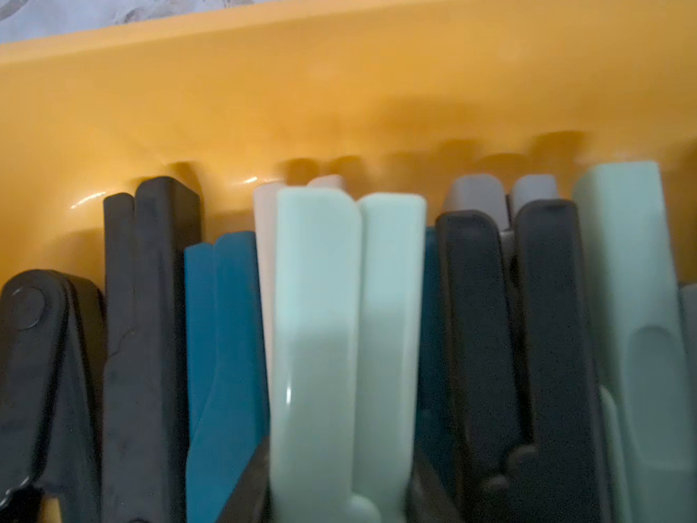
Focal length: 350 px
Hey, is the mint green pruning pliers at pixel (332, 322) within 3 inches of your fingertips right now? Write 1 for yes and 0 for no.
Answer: 1
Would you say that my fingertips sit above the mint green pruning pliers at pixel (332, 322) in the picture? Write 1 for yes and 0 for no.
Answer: 0
